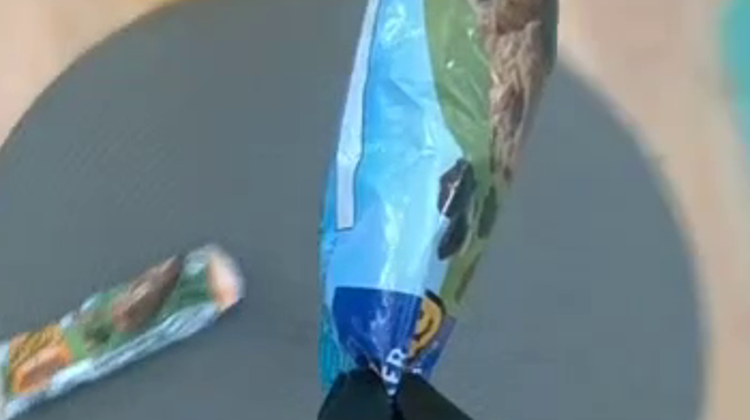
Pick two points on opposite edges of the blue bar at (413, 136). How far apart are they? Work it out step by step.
Real span ≈ 3.1 cm
Endpoints: (341, 118), (518, 162)
Span in pixels = √((518 - 341)² + (162 - 118)²) = 182 px
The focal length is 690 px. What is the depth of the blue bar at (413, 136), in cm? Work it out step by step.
Distance = focal length × real span / span in pixels = 690 × 3.1 / 182 = 11.8 cm
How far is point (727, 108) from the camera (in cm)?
33.0
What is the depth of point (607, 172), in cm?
33.1
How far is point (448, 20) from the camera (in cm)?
11.0
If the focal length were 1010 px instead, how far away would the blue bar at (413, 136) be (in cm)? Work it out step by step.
Distance = focal length × real span / span in pixels = 1010 × 3.1 / 182 = 17.2 cm
